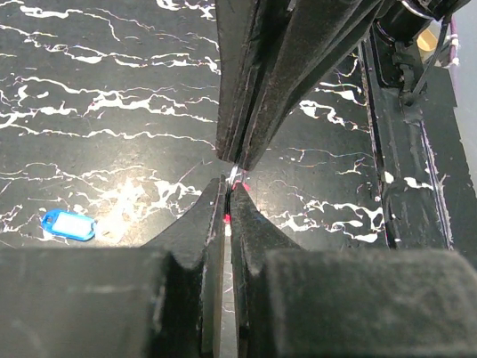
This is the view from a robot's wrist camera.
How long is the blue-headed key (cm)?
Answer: It's about 4.9cm long.
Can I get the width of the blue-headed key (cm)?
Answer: Close to 2.4cm.
